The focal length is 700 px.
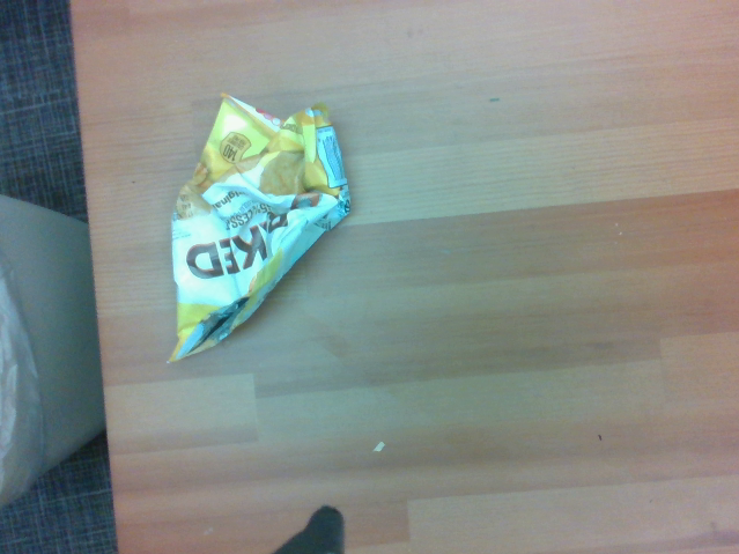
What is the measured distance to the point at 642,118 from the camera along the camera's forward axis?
435 mm

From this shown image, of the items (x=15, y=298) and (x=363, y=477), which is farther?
(x=15, y=298)

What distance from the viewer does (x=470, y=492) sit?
0.437 metres

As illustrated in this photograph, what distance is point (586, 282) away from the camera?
1.428ft

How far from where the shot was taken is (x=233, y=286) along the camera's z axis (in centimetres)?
41.7

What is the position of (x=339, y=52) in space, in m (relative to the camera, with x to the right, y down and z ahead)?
(-0.019, -0.140, 0.439)

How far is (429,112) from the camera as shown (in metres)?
0.437

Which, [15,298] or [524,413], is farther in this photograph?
[15,298]

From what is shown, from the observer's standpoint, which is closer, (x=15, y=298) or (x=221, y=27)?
(x=221, y=27)

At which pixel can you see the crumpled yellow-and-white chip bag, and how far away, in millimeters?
(252, 221), 407 millimeters

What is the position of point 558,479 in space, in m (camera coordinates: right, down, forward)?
(0.116, 0.125, 0.435)

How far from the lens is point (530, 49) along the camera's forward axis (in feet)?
1.432

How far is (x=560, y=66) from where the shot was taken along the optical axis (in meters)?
0.436

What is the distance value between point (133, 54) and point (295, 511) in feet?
0.992

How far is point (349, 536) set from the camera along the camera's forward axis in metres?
0.438

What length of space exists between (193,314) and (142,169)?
0.099m

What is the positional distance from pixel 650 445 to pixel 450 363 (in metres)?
0.131

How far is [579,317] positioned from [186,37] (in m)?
0.301
